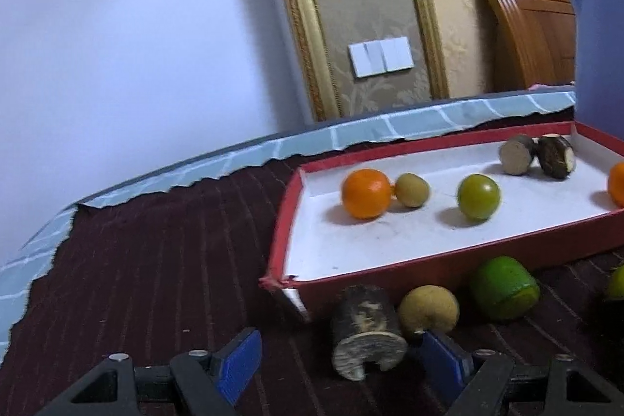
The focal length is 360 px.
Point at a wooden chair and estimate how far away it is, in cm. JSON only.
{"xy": [520, 32], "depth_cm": 87.7}
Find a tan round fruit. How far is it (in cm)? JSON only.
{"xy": [428, 310], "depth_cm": 17.0}
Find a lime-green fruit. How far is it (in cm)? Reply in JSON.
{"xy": [503, 289], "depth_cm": 16.5}
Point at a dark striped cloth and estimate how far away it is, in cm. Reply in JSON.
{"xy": [153, 264], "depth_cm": 31.2}
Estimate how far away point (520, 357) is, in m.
0.15
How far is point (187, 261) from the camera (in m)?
0.30
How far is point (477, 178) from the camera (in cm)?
25.0
